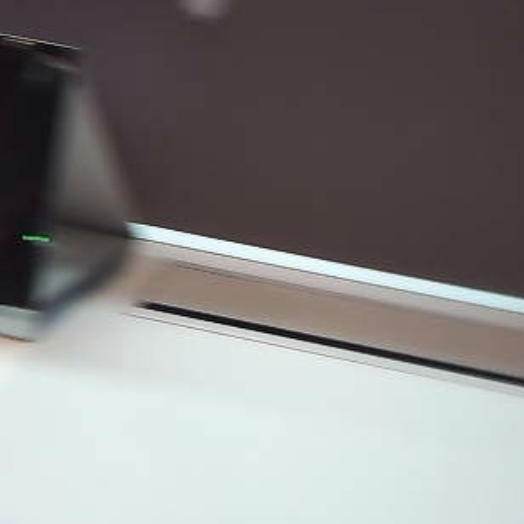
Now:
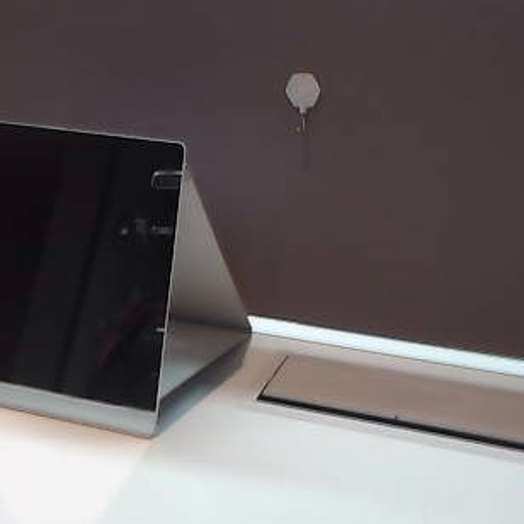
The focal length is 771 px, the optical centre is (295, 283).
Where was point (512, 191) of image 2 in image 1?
[396, 114]
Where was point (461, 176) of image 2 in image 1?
[348, 95]
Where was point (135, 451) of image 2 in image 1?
[14, 355]
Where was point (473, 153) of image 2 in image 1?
[360, 74]
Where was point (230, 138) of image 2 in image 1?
[120, 41]
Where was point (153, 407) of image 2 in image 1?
[36, 312]
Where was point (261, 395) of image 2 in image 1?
[145, 302]
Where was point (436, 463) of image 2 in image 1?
[306, 369]
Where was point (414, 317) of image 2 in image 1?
[299, 230]
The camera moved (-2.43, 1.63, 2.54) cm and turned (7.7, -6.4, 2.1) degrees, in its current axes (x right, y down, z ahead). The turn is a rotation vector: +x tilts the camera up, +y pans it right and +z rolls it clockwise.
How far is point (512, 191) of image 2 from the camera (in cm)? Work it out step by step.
In image 1: (396, 114)
Lens distortion: small
Corrected for the turn = (396, 114) rotated by (-7.7, 6.4, -2.1) degrees = (478, 213)
Disparity in x = 478 − 512 = -34 px
Pixels from centre = 478 − 295 = 183 px
Depth = (focal length × move right − pixels from centre × move ahead) ÷ disparity = (771 × (-2.43) − 183 × 2.54) ÷ (-34) = (-1873.53 − 464.82) ÷ (-34) = -2338.35 ÷ (-34) = 68.8 cm
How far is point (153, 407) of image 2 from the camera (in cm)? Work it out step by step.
In image 1: (36, 312)
Lens distortion: small
Corrected for the turn = (36, 312) rotated by (-7.7, 6.4, -2.1) degrees = (129, 422)
Disparity in x = 129 − 153 = -24 px
Pixels from centre = 129 − 295 = -166 px
Depth = (focal length × move right − pixels from centre × move ahead) ÷ disparity = (771 × (-2.43) − (-166) × 2.54) ÷ (-24) = (-1873.53 − (-421.64)) ÷ (-24) = -1451.89 ÷ (-24) = 60.5 cm
